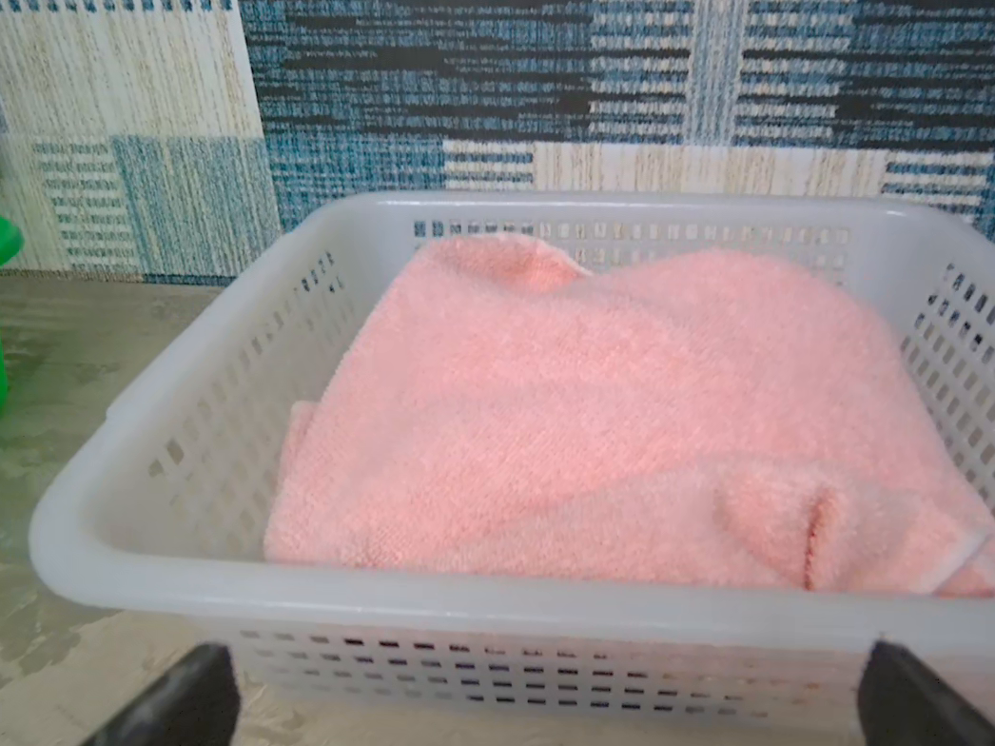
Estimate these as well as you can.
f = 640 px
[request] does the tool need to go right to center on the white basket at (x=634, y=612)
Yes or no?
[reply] yes
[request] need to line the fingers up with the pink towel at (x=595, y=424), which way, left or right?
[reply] right
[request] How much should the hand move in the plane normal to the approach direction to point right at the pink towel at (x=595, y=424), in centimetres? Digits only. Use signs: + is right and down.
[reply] (1.7, 3.2)
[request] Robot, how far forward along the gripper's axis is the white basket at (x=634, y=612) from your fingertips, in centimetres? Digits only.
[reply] 4.3
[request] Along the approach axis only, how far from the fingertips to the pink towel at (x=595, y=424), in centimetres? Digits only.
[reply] 10.9
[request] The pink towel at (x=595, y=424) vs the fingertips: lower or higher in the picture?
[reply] higher
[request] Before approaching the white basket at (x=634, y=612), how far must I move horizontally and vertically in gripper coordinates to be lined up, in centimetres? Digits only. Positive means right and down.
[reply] (2.1, 3.4)
